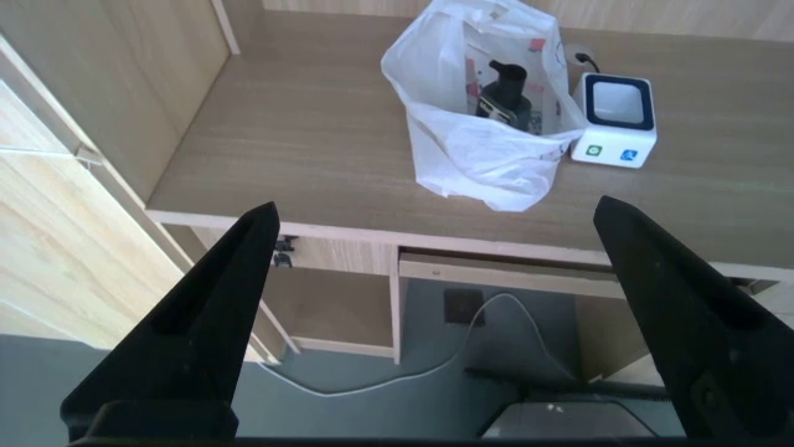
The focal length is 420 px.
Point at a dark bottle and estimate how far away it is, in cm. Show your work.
Pixel: (503, 106)
Opposite edges: (485, 87), (527, 100)
Size in the image = √((527 - 485)² + (100 - 87)²) = 44 px
True size ≈ 5.0 cm
Distance from the camera = focal length × true size / size in the image = 420 × 5.0 / 44 = 47.7 cm
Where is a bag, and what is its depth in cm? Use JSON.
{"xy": [489, 162], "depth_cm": 44.9}
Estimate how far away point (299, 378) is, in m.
1.050
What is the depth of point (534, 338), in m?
1.095
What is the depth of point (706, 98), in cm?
62.0
